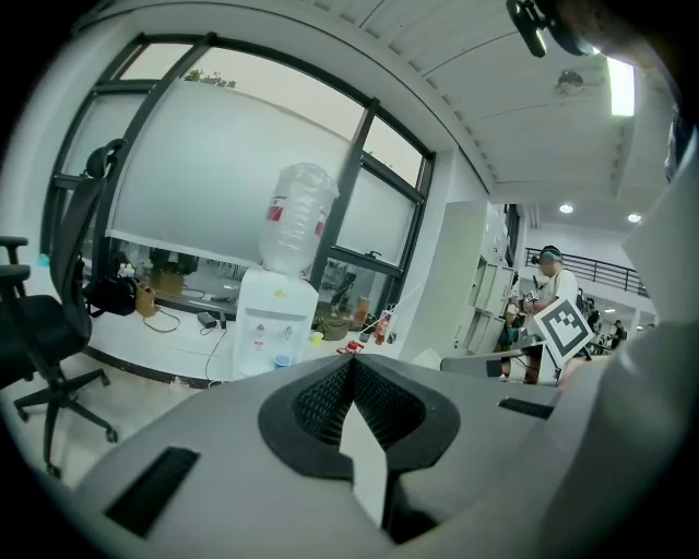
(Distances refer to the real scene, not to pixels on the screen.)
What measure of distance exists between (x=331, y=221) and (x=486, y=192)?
8.575ft

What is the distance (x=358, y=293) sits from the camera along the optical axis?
170.6cm

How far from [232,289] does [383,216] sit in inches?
59.68

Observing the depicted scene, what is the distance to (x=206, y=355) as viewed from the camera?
682mm

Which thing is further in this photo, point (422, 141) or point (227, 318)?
point (422, 141)

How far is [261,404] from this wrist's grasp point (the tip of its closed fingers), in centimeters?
7.4

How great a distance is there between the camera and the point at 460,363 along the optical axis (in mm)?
175

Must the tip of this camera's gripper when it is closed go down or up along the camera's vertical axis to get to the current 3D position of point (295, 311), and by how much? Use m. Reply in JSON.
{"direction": "down", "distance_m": 0.084}

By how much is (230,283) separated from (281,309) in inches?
36.15

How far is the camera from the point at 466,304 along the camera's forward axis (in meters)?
1.161

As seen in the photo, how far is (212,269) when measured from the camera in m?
1.084

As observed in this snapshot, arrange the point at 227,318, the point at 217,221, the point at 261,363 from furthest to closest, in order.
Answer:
the point at 227,318, the point at 217,221, the point at 261,363

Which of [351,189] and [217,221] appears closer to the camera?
[217,221]

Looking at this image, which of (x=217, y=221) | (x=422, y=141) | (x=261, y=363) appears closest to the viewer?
(x=261, y=363)

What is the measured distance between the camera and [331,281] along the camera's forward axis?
1.489 metres

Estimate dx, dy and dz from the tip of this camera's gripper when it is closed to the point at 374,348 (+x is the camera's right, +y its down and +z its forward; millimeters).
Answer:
(199, 570, 1251)

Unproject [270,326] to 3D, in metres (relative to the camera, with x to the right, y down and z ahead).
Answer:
(-0.330, 0.206, 0.629)

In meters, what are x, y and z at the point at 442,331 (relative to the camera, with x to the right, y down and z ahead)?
(0.780, 0.456, 1.249)

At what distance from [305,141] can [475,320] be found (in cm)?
226.4

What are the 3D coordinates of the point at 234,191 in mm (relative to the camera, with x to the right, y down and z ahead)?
(-778, -578, 902)

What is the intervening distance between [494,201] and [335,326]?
307.1 centimetres

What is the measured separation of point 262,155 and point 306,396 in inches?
54.61

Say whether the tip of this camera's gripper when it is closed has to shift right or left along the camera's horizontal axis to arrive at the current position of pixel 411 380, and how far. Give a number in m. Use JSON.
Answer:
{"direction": "right", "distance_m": 0.021}

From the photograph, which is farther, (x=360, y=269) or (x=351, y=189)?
(x=360, y=269)

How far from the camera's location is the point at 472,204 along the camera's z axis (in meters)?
1.216

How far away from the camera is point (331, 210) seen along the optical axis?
1200 millimetres

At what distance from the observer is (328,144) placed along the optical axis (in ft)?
3.671
